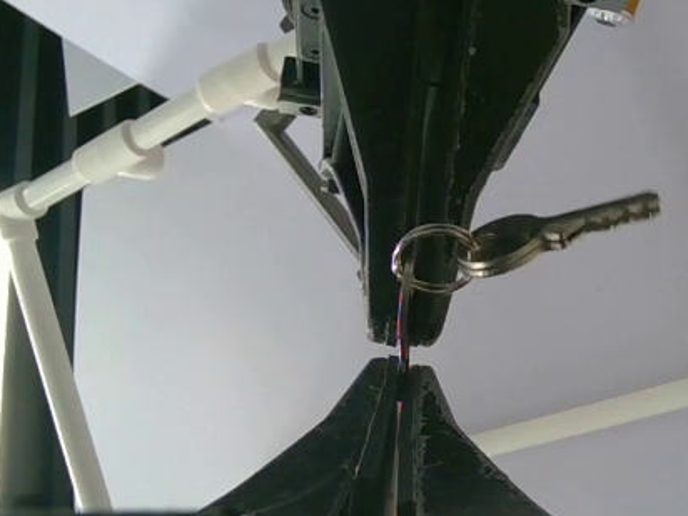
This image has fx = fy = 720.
the spot at (x=458, y=414) or the spot at (x=109, y=263) in front	spot at (x=458, y=414)
the spot at (x=523, y=466) or the spot at (x=388, y=495) in front	spot at (x=388, y=495)
the spot at (x=419, y=22) or the spot at (x=683, y=421) in front	spot at (x=419, y=22)
the spot at (x=393, y=211) distance from viewpoint (centimetres)	13.5
est. distance the spot at (x=523, y=466) to the spot at (x=109, y=263) (centimetres)	66.1
